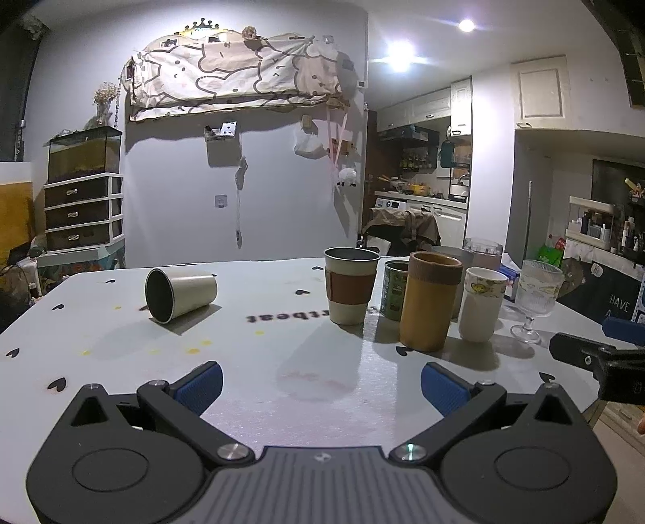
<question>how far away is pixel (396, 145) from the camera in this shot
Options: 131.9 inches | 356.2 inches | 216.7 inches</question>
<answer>131.9 inches</answer>
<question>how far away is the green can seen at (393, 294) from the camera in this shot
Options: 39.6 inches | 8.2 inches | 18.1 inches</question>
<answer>18.1 inches</answer>
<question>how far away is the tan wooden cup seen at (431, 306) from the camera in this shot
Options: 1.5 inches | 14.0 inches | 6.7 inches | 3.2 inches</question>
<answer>14.0 inches</answer>
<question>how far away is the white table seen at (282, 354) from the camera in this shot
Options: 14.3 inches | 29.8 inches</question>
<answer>14.3 inches</answer>
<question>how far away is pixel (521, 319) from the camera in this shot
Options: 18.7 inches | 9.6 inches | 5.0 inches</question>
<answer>18.7 inches</answer>
